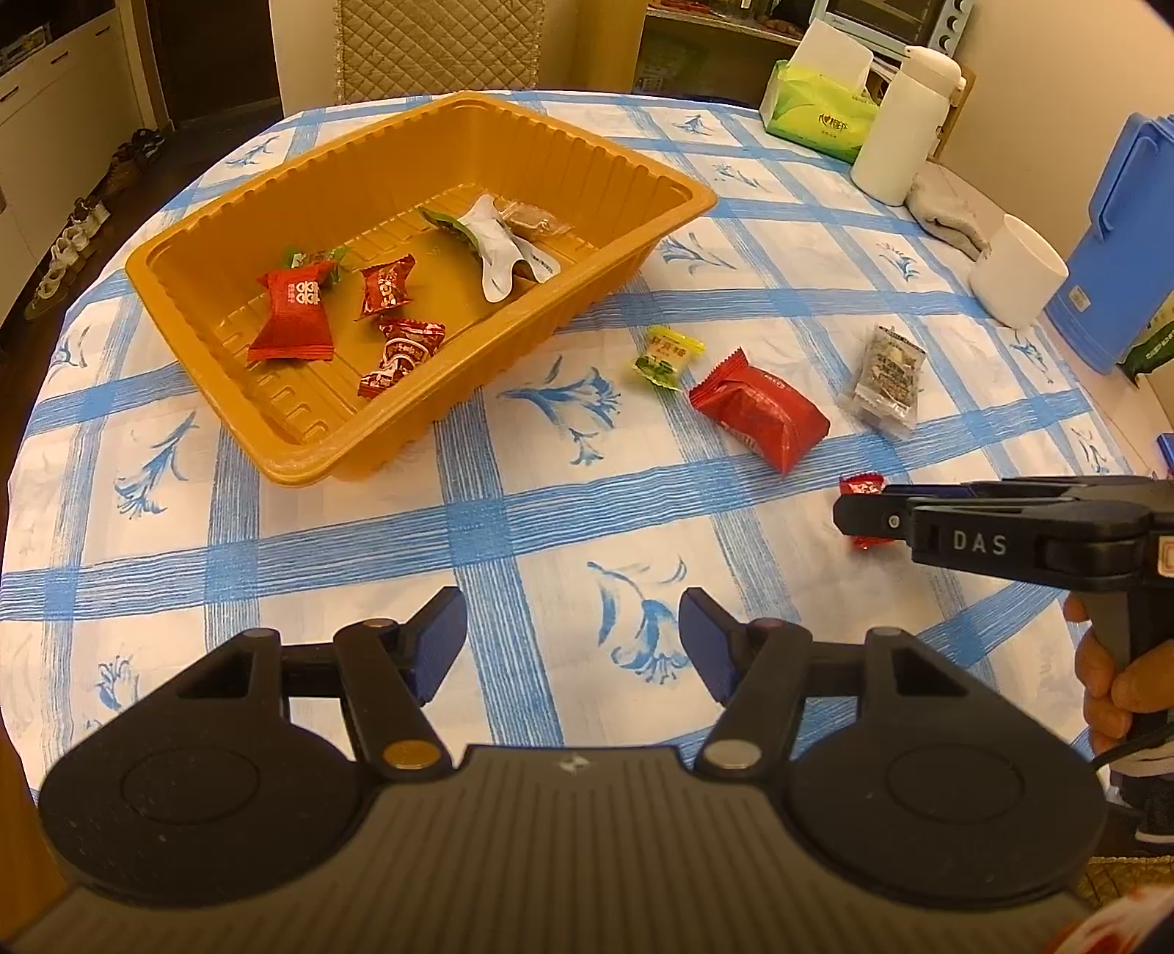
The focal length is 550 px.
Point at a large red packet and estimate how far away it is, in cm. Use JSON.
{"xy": [759, 408], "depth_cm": 24.6}
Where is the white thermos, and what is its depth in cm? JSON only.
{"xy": [906, 124], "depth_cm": 39.0}
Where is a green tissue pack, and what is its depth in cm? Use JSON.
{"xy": [819, 110], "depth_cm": 46.8}
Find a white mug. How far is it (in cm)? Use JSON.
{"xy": [1015, 271], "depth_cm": 34.2}
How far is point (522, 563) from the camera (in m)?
0.22
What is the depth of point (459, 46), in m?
0.85
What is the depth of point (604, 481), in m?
0.25
